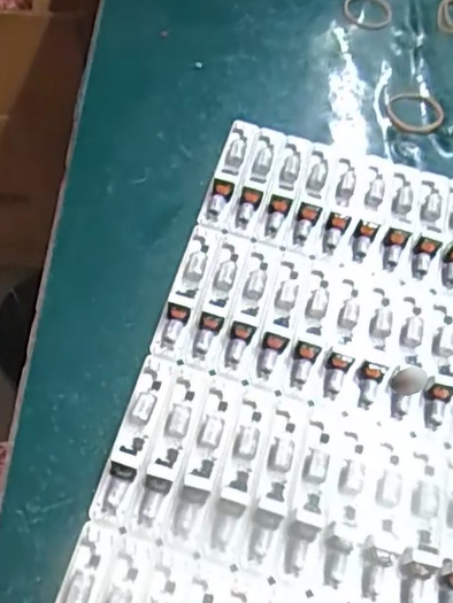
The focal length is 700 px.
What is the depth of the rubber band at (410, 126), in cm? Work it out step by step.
Opposite edges: (385, 113), (444, 113)
True span ≈ 3.3 cm
Span in pixels = 444 - 385 = 59 px
Depth = focal length × true span / span in pixels = 700 × 3.3 / 59 = 39.2 cm
